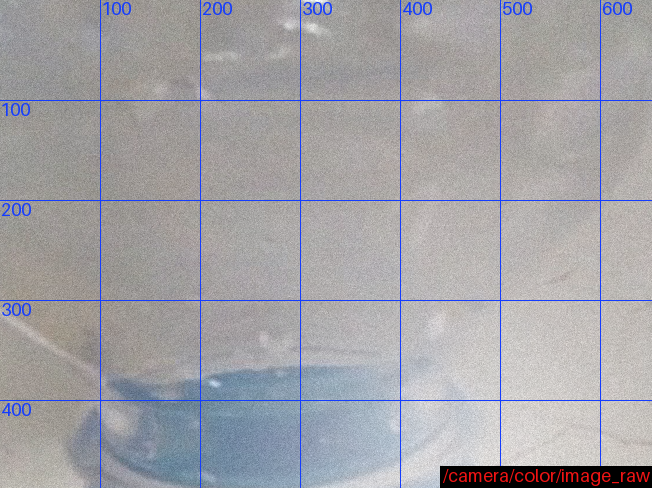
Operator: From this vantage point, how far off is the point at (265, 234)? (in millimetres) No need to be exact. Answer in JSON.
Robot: {"result_mm": 103}
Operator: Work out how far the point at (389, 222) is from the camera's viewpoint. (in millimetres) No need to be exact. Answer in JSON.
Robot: {"result_mm": 101}
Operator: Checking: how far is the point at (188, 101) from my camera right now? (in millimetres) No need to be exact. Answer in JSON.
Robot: {"result_mm": 98}
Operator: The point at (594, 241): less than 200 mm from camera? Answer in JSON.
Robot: {"result": true}
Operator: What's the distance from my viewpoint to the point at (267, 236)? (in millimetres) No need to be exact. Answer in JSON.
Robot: {"result_mm": 104}
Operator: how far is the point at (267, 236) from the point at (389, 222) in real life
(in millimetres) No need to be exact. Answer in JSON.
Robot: {"result_mm": 14}
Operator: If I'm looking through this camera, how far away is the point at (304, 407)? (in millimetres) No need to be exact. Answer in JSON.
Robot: {"result_mm": 80}
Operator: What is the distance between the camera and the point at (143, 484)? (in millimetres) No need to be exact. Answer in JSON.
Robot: {"result_mm": 77}
